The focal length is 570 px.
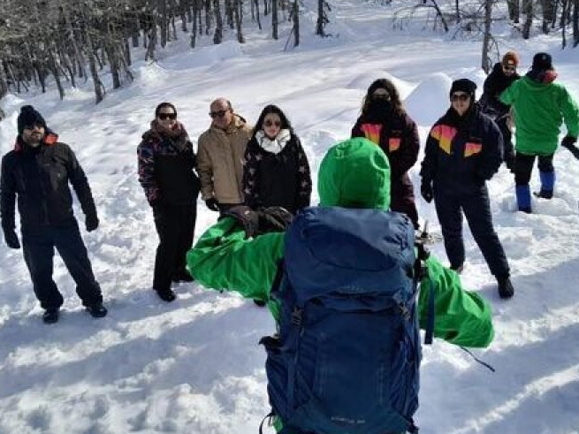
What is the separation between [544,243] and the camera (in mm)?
6132

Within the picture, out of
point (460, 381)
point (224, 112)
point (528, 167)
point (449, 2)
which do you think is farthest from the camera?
point (449, 2)

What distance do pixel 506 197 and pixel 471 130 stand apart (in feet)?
9.05

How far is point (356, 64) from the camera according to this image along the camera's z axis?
80.2ft

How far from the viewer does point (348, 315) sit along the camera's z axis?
193 cm

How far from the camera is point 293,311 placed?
1.98m

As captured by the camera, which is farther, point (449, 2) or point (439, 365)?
point (449, 2)

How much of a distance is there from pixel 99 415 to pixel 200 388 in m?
0.71

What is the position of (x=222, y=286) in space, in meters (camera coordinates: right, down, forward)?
(-0.28, 0.29, 2.35)

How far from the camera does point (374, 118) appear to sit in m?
5.19

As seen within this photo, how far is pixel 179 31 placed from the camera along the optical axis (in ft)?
164

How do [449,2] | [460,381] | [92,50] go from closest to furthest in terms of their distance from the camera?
[460,381] < [92,50] < [449,2]

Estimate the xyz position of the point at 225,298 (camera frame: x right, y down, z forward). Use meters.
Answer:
(-0.61, 0.78, 5.41)

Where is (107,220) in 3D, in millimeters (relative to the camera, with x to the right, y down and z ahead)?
(-2413, 48, 7510)

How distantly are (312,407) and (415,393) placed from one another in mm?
394

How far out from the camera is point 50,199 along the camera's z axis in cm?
486

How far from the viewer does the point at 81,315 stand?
5343 mm

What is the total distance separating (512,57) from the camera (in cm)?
756

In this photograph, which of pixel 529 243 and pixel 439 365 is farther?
pixel 529 243

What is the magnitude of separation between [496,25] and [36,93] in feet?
107

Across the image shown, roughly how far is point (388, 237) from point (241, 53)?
1370 inches

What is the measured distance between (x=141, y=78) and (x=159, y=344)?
28.9 metres

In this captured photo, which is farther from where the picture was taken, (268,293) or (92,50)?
(92,50)
